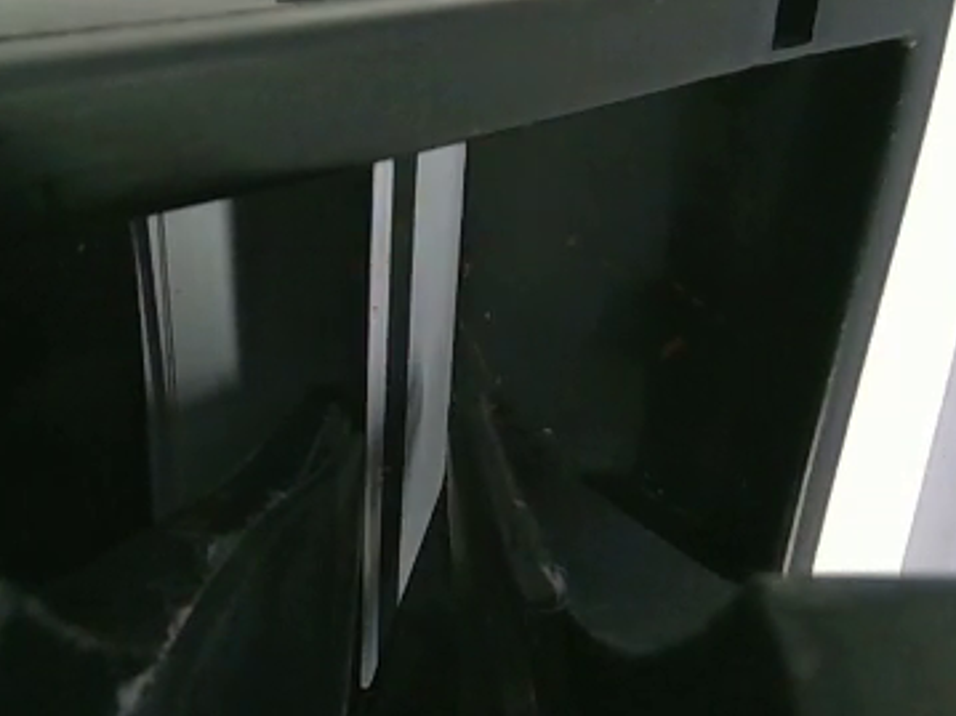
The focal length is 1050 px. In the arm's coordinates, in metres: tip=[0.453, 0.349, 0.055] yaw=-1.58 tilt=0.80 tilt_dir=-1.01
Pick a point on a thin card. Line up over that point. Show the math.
Thin card: at (424, 358)
Where the gripper would land: (376, 376)
Gap right in the picture ≈ 0.012 m
Gap up in the picture ≈ -0.004 m
Picture right, in the arm's axes = (cos(yaw), sin(yaw)) = (cos(-1.58), sin(-1.58)) = (-0.009, -1.000)
Picture up, in the arm's axes = (-sin(yaw), cos(yaw)) = (1.000, -0.009)
Move = gap right * picture right + gap up * picture up = 0.012 * (-0.009, -1.000) + (-0.004) * (1.000, -0.009) = (-0.004, -0.012) m
Goal = tip + move = (0.453, 0.349) + (-0.004, -0.012) = (0.449, 0.337) m
Distance to move = sqrt((-0.004)^2 + (-0.012)^2) = 0.013 m
Lined up already (within 0.02 m)? 0.013 < 0.02, so yes
